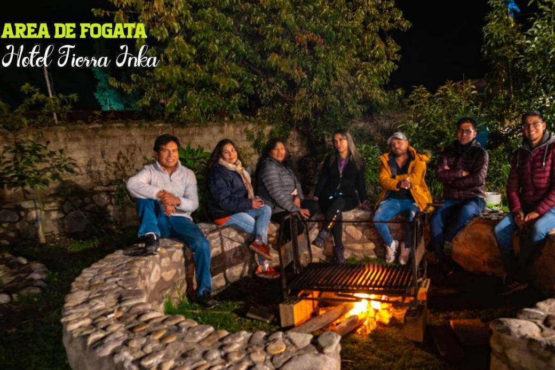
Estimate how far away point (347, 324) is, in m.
3.955
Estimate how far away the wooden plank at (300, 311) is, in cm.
406.2
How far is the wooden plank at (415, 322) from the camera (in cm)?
375.4
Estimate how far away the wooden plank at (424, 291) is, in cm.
418.8
